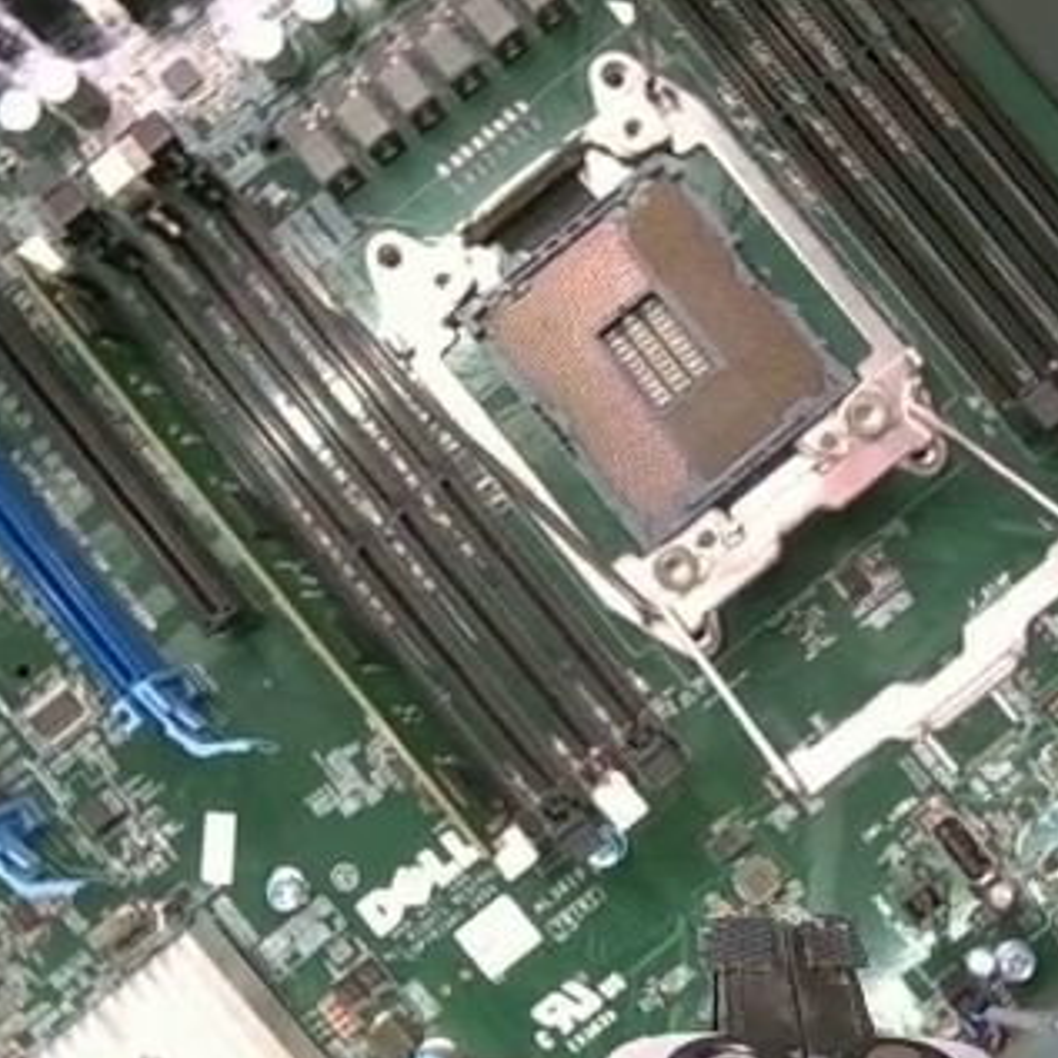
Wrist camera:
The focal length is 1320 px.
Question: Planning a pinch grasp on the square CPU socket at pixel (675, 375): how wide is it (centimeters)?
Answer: 4.7 centimeters

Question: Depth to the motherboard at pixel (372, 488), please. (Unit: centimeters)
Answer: 25.1 centimeters

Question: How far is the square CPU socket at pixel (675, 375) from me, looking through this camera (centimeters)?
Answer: 25.4 centimeters

